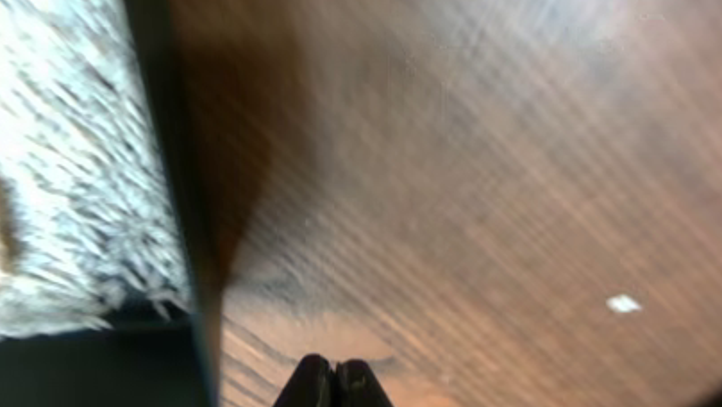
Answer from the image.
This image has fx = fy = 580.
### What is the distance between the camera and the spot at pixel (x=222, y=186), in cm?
14.1 centimetres

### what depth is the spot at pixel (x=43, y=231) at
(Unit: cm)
13.9 centimetres

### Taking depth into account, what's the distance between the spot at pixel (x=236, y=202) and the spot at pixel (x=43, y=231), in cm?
4.8 centimetres

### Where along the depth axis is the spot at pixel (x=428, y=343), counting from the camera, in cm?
16.4 centimetres

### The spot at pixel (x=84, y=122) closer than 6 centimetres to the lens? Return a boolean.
false

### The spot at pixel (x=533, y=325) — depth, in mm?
162 millimetres

